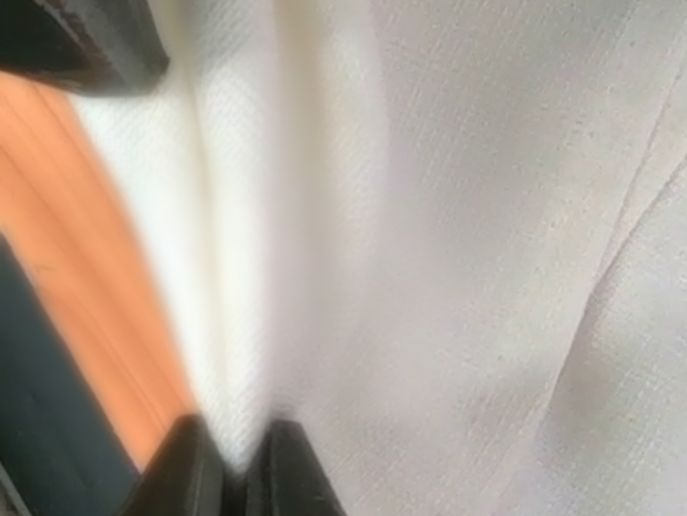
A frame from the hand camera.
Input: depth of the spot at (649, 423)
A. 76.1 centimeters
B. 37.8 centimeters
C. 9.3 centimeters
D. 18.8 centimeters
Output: D. 18.8 centimeters
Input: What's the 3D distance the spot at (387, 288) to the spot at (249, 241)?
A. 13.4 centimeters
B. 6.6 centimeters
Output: B. 6.6 centimeters
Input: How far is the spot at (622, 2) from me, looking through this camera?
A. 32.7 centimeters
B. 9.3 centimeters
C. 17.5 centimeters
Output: C. 17.5 centimeters
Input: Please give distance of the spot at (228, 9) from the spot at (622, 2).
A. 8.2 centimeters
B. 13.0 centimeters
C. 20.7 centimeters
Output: A. 8.2 centimeters
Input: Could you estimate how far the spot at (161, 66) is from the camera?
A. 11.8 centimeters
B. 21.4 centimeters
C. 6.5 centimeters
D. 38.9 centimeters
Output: A. 11.8 centimeters
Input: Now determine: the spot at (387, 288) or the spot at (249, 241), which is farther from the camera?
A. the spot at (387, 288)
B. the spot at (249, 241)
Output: A. the spot at (387, 288)
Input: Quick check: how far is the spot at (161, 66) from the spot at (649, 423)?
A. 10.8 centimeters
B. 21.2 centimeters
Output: A. 10.8 centimeters
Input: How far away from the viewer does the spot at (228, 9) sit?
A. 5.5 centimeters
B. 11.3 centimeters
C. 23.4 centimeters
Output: B. 11.3 centimeters
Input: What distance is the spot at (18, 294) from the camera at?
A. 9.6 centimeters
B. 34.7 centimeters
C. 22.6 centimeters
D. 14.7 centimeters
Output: C. 22.6 centimeters
